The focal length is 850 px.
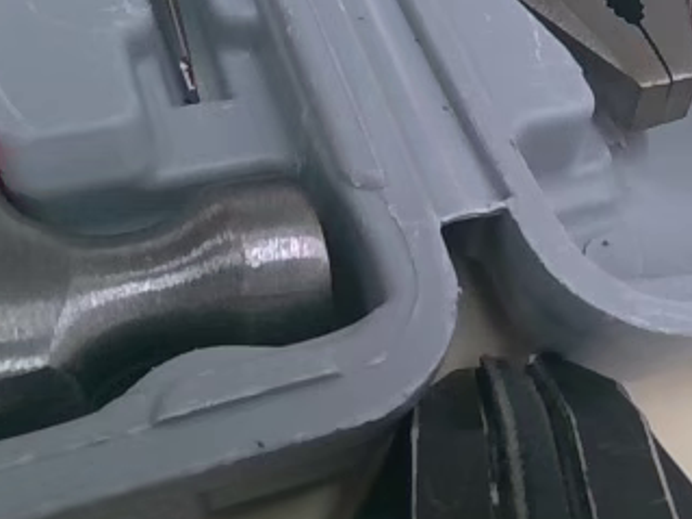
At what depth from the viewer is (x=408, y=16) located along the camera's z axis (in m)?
0.11

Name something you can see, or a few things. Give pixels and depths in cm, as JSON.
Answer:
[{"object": "hammer", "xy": [27, 302], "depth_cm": 8.3}]

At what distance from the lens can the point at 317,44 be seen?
102 millimetres

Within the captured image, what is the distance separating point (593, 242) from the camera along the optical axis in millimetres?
102

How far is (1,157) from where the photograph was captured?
96 mm

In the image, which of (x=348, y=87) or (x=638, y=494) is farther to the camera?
(x=348, y=87)

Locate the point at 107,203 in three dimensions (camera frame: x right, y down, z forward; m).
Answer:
(-0.026, -0.006, 0.098)

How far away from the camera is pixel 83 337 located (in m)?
0.08

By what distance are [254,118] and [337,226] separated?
2.0cm

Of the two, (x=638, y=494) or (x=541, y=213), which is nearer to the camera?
(x=638, y=494)

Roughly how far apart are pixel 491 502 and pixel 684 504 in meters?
0.02

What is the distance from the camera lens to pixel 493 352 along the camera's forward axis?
0.10 m

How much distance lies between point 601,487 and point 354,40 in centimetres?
6.1

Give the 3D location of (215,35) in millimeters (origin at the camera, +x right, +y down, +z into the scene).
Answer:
(-16, -27, 108)

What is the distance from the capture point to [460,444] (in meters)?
0.08

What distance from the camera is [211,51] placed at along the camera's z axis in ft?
0.36
